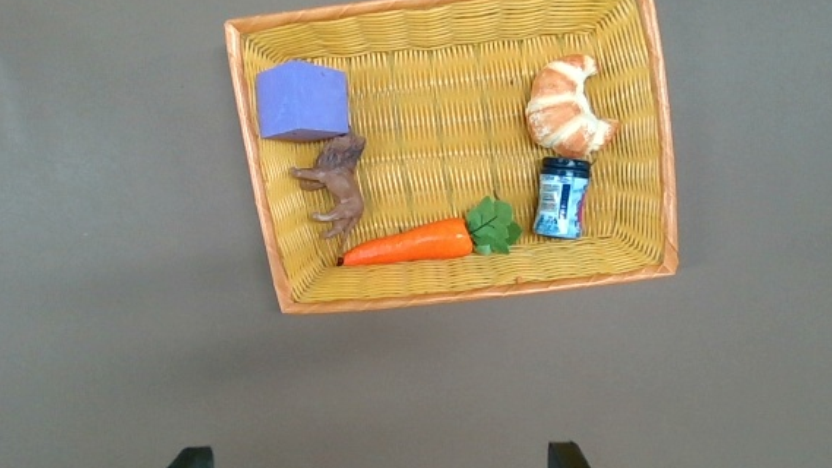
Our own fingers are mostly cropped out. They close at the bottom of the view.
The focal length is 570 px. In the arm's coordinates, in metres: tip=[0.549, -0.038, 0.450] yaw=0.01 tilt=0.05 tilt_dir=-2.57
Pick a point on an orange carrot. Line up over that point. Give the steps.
Orange carrot: pixel (405, 240)
Where the gripper would land: (424, 246)
Offset right in the picture ≈ -0.020 m
Offset up in the picture ≈ 0.005 m
Picture right, in the arm's axes = (cos(yaw), sin(yaw)) = (cos(0.01), sin(0.01)) = (1.000, 0.010)
Picture up, in the arm's axes = (-sin(yaw), cos(yaw)) = (-0.010, 1.000)
Move = offset right × picture right + offset up × picture up = -0.020 × (1.000, 0.010) + 0.005 × (-0.010, 1.000) = (-0.020, 0.005) m
Target = tip + move = (0.549, -0.038) + (-0.020, 0.005) = (0.529, -0.033) m
Distance to move = √((-0.020)² + 0.005²) = 0.021 m
Lined up to begin with (within 0.02 m)? 0.021 ≥ 0.02, so no
